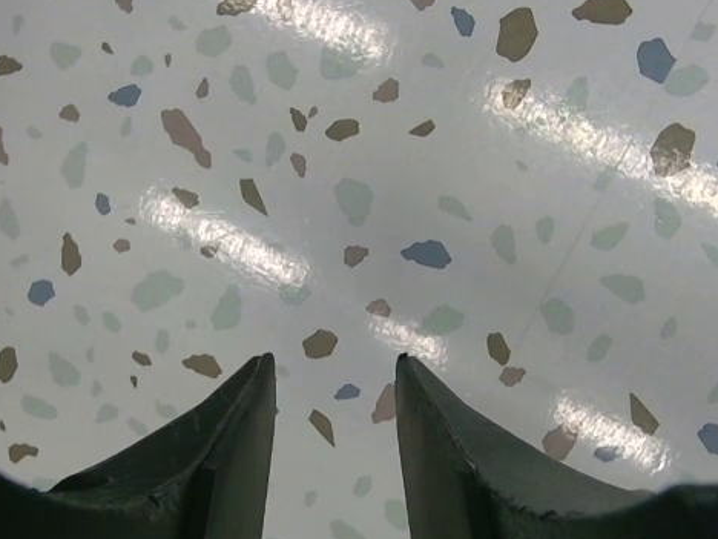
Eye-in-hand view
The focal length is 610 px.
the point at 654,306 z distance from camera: 23.3 centimetres
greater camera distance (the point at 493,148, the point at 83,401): The point at 83,401
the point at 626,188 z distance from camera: 23.0 centimetres
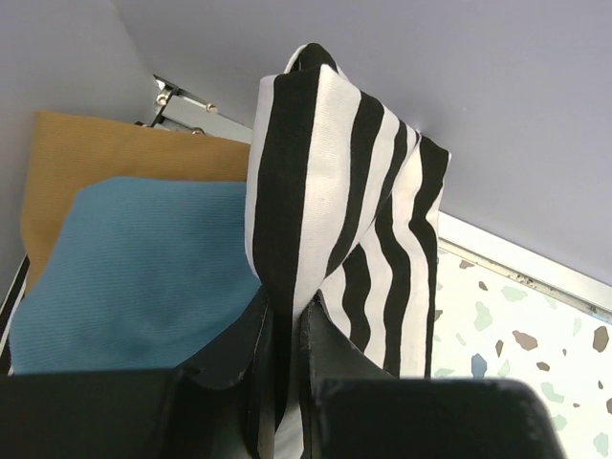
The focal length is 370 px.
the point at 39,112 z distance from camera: 21.4 centimetres
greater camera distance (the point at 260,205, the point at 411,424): The point at 260,205
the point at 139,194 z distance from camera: 19.1 centimetres
